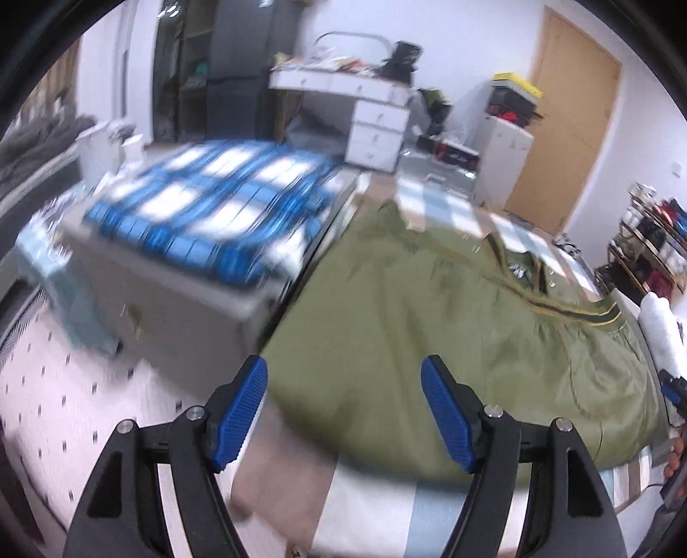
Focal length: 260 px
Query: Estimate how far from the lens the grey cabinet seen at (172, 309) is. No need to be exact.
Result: 19 centimeters
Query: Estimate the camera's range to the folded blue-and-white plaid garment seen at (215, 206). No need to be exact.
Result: 20 centimeters
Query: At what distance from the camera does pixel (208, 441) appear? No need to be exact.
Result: 6 centimeters
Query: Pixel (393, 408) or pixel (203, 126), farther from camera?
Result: pixel (203, 126)
